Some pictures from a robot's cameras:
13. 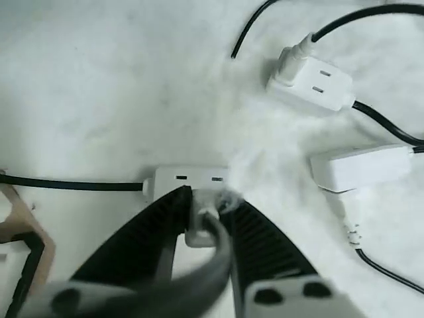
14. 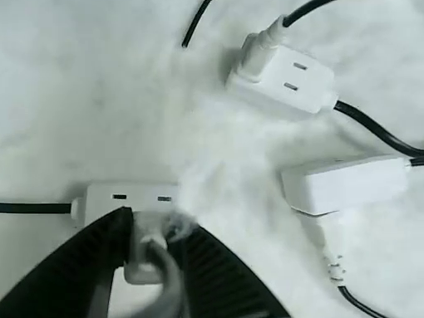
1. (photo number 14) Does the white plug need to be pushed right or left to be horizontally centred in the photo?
Left.
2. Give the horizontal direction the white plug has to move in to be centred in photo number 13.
Left.
